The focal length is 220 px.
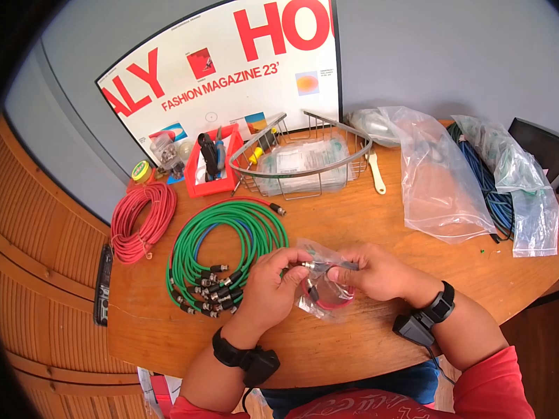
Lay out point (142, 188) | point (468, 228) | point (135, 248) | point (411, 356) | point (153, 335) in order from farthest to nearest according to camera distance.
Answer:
point (142, 188)
point (135, 248)
point (153, 335)
point (468, 228)
point (411, 356)

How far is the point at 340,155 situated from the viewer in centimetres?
45.0

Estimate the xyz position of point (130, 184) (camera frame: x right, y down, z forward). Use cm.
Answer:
(-53.0, -9.8, 62.2)

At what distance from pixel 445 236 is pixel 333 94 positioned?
0.413m

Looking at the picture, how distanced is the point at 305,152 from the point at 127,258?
54.4 cm

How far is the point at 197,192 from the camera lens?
0.493 meters

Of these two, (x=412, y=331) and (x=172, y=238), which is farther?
(x=172, y=238)

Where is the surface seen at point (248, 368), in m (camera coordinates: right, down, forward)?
(-0.052, 0.223, 0.242)

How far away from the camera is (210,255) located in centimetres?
43.1

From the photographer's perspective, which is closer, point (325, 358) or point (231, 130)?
point (325, 358)

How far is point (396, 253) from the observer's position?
0.340m

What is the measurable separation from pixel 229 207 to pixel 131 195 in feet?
1.119

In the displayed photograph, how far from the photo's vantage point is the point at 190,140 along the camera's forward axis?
54.7cm

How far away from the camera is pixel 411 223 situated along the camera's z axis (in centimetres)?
31.4

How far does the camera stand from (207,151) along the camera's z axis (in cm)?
45.6

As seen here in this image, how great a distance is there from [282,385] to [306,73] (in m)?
0.623

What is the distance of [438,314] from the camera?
200 millimetres

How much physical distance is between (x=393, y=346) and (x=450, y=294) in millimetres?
131

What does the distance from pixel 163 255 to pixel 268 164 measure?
1.113 ft

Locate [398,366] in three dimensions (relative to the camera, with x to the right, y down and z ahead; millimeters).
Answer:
(185, 254, 238)

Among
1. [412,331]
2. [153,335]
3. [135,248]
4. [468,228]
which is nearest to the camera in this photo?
[412,331]

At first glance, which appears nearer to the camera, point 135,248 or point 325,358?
point 325,358

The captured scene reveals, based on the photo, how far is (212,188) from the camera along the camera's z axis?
48.3cm
